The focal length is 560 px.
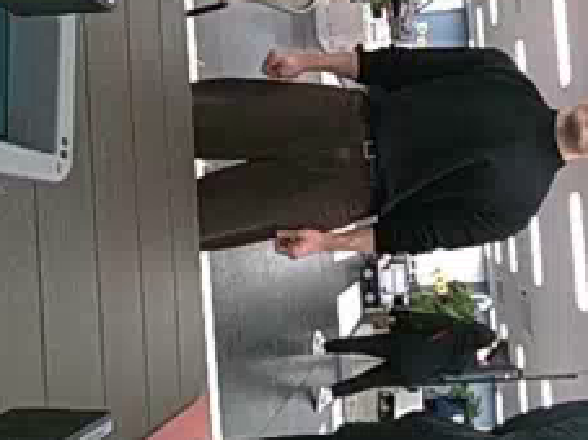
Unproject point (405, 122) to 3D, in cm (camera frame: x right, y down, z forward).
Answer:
(26.7, -23.2, 131.1)

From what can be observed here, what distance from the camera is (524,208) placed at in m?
1.299

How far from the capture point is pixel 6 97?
359 millimetres

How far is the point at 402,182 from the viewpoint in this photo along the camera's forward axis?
1313 mm

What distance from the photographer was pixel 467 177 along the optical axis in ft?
4.220

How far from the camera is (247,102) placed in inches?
54.44

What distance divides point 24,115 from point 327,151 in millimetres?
1031

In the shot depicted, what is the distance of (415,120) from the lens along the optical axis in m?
1.306

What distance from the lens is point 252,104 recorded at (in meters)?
1.380

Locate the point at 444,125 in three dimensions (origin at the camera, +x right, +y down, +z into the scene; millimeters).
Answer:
(356, -225, 1287)

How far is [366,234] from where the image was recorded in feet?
4.525

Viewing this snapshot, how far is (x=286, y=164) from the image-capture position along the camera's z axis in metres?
1.379

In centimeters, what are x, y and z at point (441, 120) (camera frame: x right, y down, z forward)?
(35.1, -23.8, 129.1)
